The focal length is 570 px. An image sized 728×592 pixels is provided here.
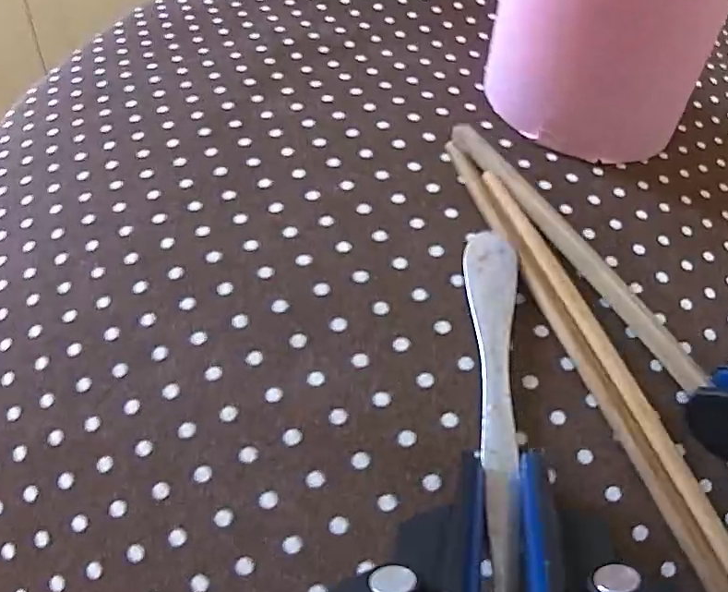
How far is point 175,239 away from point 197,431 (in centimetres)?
6.0

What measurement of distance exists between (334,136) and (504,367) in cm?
9.8

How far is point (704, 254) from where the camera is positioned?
0.158m

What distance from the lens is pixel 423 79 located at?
8.12 inches

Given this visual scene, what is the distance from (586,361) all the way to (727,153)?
13.0cm

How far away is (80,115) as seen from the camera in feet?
0.653

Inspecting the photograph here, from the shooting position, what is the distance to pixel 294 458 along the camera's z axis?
0.407 feet

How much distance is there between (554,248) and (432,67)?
0.098 metres

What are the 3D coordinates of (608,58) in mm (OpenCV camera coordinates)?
(72, -75, 153)

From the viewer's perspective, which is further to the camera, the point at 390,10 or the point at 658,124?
the point at 390,10

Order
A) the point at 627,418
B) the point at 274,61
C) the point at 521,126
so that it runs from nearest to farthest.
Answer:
the point at 627,418
the point at 521,126
the point at 274,61

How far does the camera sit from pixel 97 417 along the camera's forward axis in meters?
0.129

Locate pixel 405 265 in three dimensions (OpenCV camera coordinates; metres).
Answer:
(0.011, -0.008, 0.155)

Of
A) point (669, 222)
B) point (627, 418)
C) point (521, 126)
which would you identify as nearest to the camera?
point (627, 418)

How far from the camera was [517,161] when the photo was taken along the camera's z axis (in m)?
0.181

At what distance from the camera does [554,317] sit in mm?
144

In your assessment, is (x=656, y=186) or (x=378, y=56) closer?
(x=656, y=186)

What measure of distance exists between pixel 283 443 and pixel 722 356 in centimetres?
12.0

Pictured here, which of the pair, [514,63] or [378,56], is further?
[378,56]

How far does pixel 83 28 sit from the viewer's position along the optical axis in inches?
35.98

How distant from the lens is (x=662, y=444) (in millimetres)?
119

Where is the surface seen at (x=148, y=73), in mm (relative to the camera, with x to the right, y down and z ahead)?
(-95, -92, 214)
